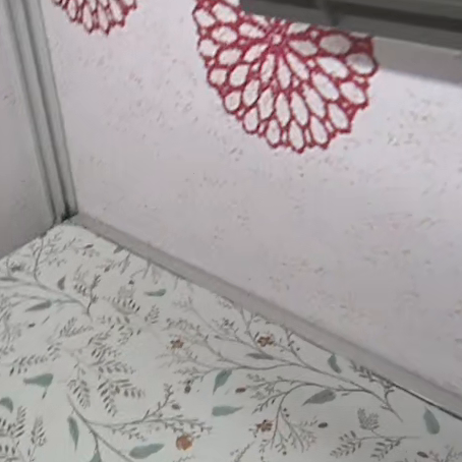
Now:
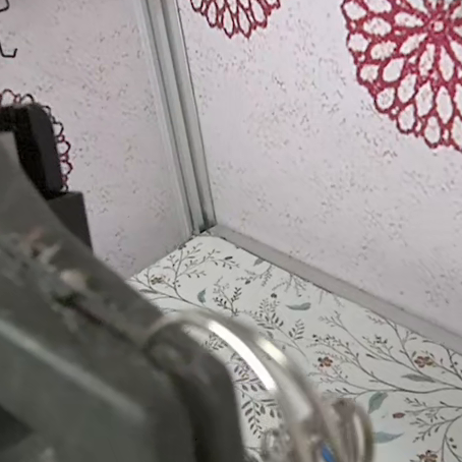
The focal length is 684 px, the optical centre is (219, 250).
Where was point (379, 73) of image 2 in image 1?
[226, 77]
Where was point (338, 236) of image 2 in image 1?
[191, 226]
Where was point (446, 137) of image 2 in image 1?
[284, 139]
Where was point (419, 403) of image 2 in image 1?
[259, 378]
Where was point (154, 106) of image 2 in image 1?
[14, 95]
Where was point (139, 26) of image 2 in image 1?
out of view
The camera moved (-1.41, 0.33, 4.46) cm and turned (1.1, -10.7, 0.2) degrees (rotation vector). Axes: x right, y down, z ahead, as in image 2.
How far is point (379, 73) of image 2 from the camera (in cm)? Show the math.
Same point in image 1: (226, 77)
Lens distortion: small, but non-square pixels can throw off triangulation
Depth by eye ≈ 64.2 cm
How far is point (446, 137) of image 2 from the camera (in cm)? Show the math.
Same point in image 1: (284, 139)
Lens distortion: small, but non-square pixels can throw off triangulation
Depth by eye ≈ 61.1 cm
